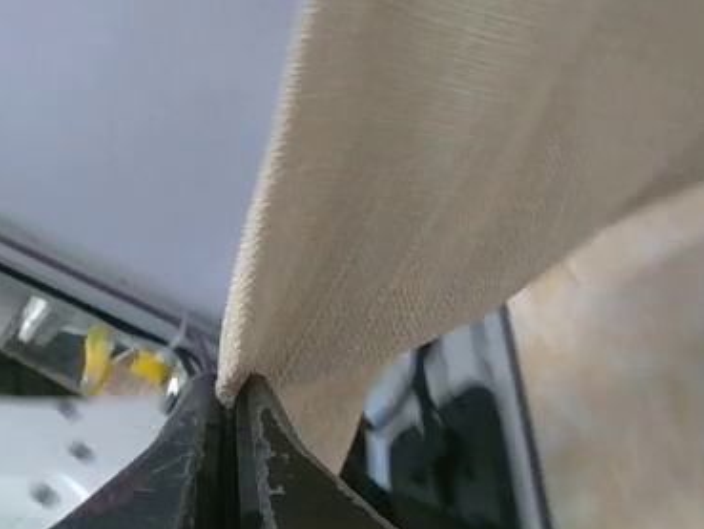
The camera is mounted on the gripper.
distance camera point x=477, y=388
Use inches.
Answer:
It's about 16.8 in away.
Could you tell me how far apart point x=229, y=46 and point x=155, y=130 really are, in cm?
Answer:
roughly 8.6 cm
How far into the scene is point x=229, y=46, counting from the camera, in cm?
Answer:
Estimated at 51.8 cm.
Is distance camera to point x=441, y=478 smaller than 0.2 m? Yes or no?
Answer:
No.
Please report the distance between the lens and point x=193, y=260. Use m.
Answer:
Somewhere near 0.651 m.
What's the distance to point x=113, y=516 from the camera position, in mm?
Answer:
82 mm, roughly.
